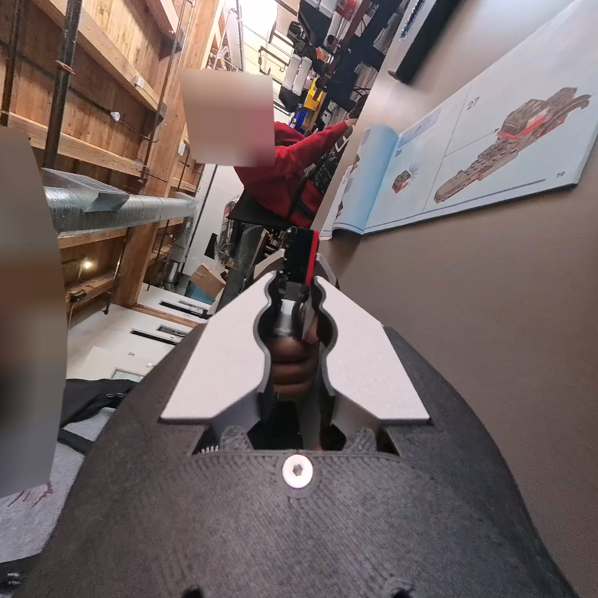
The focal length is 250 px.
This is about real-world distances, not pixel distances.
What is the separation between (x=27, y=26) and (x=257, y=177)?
308.9 cm

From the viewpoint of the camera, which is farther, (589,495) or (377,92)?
(377,92)

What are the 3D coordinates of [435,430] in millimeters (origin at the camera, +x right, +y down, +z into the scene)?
(34, 33, 62)

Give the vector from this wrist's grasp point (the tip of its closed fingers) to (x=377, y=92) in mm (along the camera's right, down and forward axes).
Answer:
(140, -350, 290)

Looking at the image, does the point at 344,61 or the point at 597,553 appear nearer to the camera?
the point at 597,553

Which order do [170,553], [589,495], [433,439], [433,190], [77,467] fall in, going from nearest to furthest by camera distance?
[170,553]
[433,439]
[589,495]
[433,190]
[77,467]

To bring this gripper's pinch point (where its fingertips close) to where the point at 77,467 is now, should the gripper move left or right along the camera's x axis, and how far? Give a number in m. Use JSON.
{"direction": "left", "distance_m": 0.214}

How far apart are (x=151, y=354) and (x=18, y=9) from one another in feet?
13.89

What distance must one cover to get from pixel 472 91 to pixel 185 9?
6294 millimetres

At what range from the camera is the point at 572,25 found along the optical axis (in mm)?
146

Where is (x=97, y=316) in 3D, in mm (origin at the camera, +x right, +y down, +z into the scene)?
(-3863, 338, 4813)

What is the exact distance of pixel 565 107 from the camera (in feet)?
0.44

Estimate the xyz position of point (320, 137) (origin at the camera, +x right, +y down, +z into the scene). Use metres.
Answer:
(0.100, -0.738, 1.147)

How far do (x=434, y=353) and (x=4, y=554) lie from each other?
0.33m

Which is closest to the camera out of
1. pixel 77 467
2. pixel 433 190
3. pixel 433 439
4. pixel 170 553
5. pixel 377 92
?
pixel 170 553

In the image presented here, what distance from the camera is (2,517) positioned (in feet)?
0.64

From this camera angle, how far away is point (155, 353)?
469.4 centimetres

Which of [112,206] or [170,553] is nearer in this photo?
[170,553]

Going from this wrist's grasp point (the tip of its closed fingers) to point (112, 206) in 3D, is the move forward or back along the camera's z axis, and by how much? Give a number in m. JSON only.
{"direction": "forward", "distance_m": 2.808}

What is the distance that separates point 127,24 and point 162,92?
2.826ft

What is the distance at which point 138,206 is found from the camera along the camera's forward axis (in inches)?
144.30

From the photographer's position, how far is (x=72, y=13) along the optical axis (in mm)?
2124

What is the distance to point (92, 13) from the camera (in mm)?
2863

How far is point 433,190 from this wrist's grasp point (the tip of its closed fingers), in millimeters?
149

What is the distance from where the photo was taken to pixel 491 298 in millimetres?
137

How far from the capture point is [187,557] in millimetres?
40

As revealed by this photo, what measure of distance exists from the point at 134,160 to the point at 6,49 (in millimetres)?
2581
